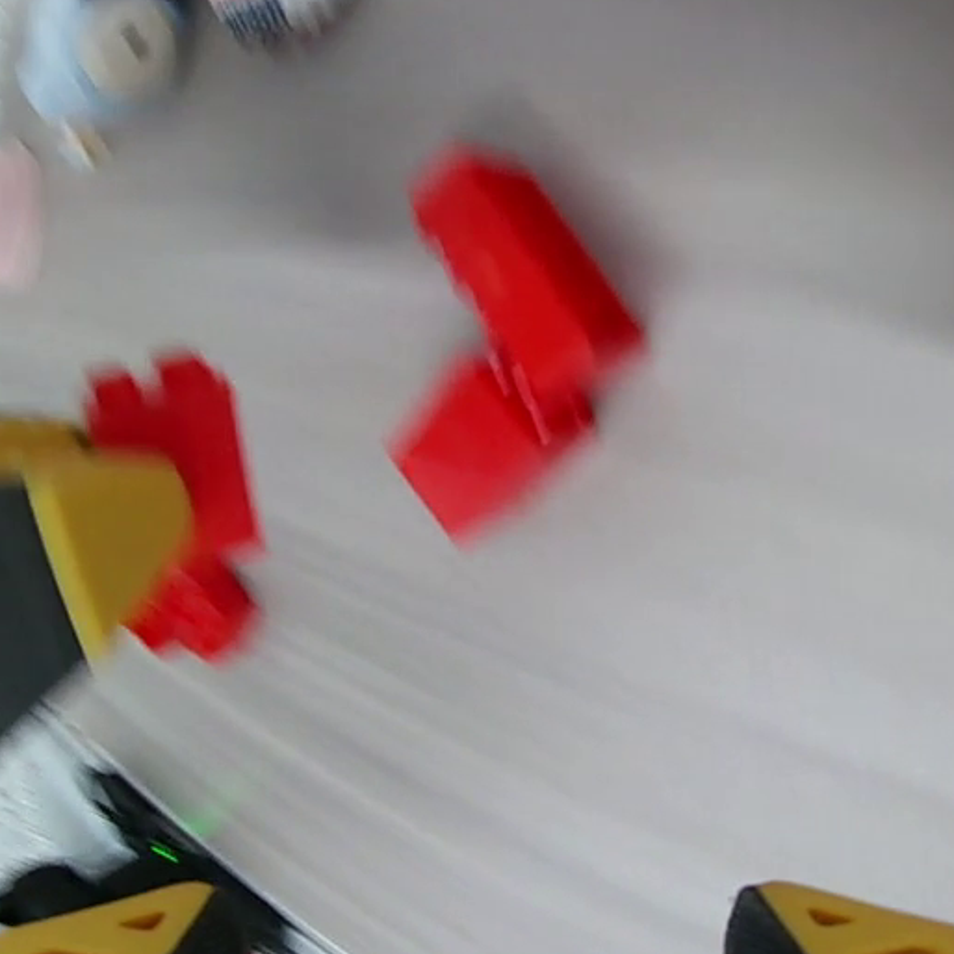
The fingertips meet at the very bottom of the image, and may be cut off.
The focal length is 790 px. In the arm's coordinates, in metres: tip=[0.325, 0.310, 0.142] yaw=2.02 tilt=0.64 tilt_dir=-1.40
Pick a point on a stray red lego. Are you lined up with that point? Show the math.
Stray red lego: at (180, 416)
Spot straight below the gripper: (799, 607)
Error right in the image: about -0.094 m
Error up in the image: about 0.054 m
Image right, in the arm's axes = (cos(yaw), sin(yaw)) = (cos(2.02), sin(2.02)) = (-0.434, 0.901)
Image up, in the arm's axes = (-sin(yaw), cos(yaw)) = (-0.901, -0.434)
Move = error right * image right + error up * image up = -0.094 * (-0.434, 0.901) + 0.054 * (-0.901, -0.434) = (-0.008, -0.108) m
Target = tip + move = (0.325, 0.310) + (-0.008, -0.108) = (0.317, 0.202) m
Length of the move = sqrt((-0.008)^2 + (-0.108)^2) = 0.108 m
Lined up (within 0.02 m)? 0.108 >= 0.02, so no
